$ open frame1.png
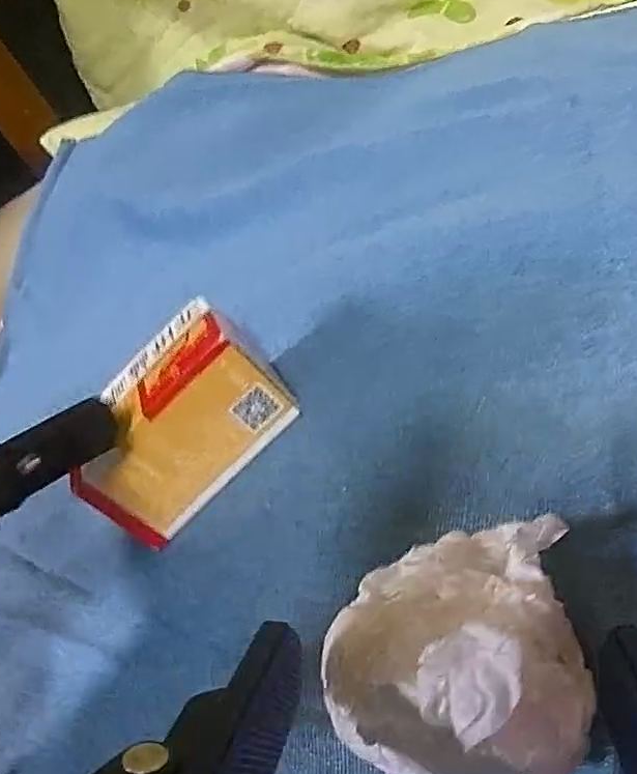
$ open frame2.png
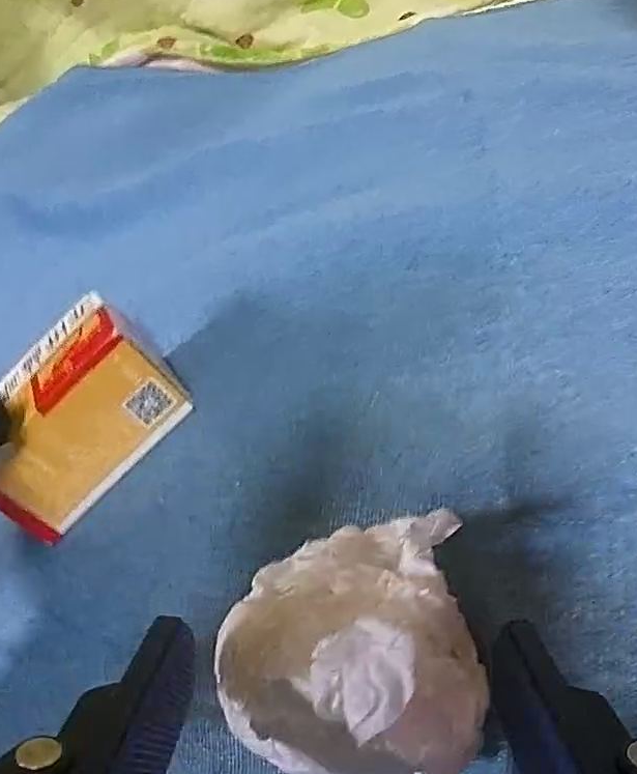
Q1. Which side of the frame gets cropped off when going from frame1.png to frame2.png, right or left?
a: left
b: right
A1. a

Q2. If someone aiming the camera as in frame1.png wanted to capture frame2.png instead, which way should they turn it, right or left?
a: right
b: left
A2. a

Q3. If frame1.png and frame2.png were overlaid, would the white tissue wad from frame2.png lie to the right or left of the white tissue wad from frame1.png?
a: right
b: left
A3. b

